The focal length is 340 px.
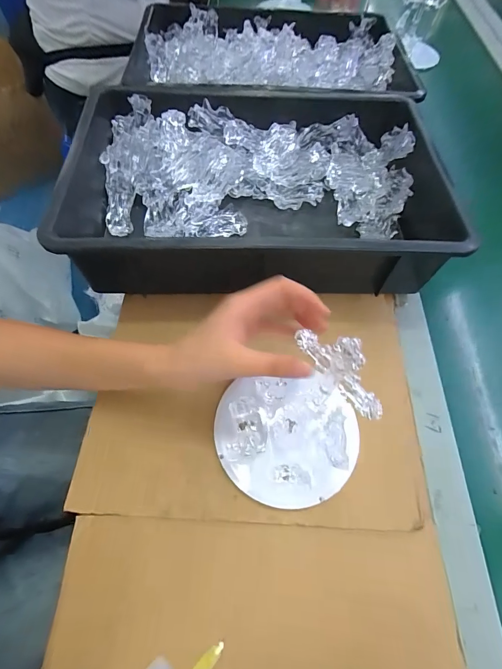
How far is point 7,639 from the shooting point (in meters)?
0.313

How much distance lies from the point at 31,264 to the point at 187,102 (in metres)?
0.934

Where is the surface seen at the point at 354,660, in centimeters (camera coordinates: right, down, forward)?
(7.9, 24.8, 26.0)

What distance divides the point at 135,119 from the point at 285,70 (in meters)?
0.224

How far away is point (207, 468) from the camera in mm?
302

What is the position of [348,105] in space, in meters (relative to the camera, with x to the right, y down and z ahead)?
(0.124, -0.291, 0.434)

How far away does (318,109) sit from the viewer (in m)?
0.435

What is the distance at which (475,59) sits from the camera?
0.655 metres

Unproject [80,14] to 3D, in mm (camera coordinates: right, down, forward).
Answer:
(-339, -635, 678)

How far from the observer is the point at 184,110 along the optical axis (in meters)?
0.430

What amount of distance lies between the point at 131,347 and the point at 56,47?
86.4 centimetres

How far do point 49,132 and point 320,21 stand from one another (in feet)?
4.116

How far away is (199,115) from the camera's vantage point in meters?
0.435

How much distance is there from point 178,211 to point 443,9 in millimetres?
683

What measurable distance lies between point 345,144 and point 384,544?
0.465m

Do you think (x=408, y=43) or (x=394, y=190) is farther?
(x=408, y=43)

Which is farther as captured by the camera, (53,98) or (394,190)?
(53,98)

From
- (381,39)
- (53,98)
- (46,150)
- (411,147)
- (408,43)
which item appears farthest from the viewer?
(46,150)

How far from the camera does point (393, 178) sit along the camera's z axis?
1.409 ft

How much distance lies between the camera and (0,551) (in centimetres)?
37.8

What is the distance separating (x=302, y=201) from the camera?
44.9cm

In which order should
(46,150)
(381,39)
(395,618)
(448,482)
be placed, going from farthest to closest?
(46,150), (381,39), (448,482), (395,618)

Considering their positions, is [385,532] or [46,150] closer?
[385,532]
